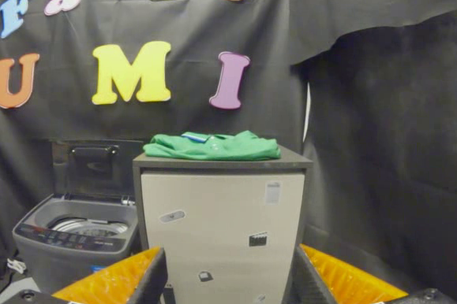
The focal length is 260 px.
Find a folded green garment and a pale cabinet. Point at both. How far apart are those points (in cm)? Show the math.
Folded green garment: pixel (212, 146), depth ~ 60.9 cm
Pale cabinet: pixel (221, 251), depth ~ 56.5 cm
Difference across the image ~ 29.0 cm
Depth difference = 60.9 - 56.5 = 4.4 cm
Straight-line distance = sqrt(difference across the image**2 + depth difference**2) = sqrt(29.0**2 + 4.4**2) = 29.3 cm
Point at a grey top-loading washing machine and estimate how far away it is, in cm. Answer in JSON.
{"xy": [75, 241], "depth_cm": 51.1}
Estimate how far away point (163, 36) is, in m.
1.009
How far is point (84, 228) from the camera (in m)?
0.690
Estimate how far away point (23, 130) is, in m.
0.933
